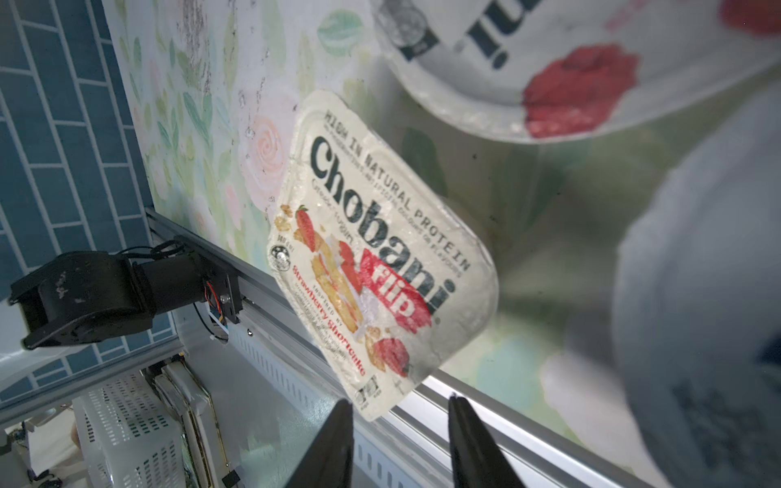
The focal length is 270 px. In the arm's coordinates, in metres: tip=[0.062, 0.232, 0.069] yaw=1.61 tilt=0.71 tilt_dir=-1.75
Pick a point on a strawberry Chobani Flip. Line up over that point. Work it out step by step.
Strawberry Chobani Flip: at (383, 268)
Going straight down, the gripper lands at: (417, 386)
Error right in the picture ≈ -0.018 m
Error up in the picture ≈ 0.040 m
Picture right, in the arm's axes = (cos(yaw), sin(yaw)) = (cos(1.61), sin(1.61)) = (-0.039, 0.999)
Picture up, in the arm's axes = (-sin(yaw), cos(yaw)) = (-0.999, -0.039)
Move = error right × picture right + error up × picture up = -0.018 × (-0.039, 0.999) + 0.040 × (-0.999, -0.039) = (-0.039, -0.020) m
Target = tip + move = (0.062, 0.232) + (-0.039, -0.020) = (0.023, 0.212) m
Distance to move = √((-0.039)² + (-0.020)²) = 0.044 m
Already lined up (within 0.02 m)? 0.044 ≥ 0.02, so no
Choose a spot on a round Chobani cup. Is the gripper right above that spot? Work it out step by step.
Round Chobani cup: at (522, 70)
Going straight down, the gripper lands at: (417, 386)
Error right in the picture ≈ 0.026 m
Error up in the picture ≈ 0.094 m
Picture right, in the arm's axes = (cos(yaw), sin(yaw)) = (cos(1.61), sin(1.61)) = (-0.039, 0.999)
Picture up, in the arm's axes = (-sin(yaw), cos(yaw)) = (-0.999, -0.039)
Move = error right × picture right + error up × picture up = 0.026 × (-0.039, 0.999) + 0.094 × (-0.999, -0.039) = (-0.095, 0.022) m
Target = tip + move = (0.062, 0.232) + (-0.095, 0.022) = (-0.033, 0.254) m
Distance to move = √((-0.095)² + 0.022²) = 0.098 m
Lined up (within 0.02 m)? 0.098 ≥ 0.02, so no
